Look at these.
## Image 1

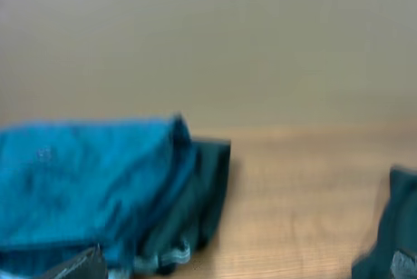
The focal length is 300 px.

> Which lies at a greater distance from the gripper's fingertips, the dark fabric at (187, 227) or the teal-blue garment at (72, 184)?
The teal-blue garment
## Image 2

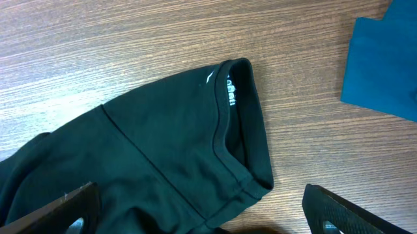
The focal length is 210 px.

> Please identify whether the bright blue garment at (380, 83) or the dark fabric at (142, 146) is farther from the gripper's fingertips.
The bright blue garment
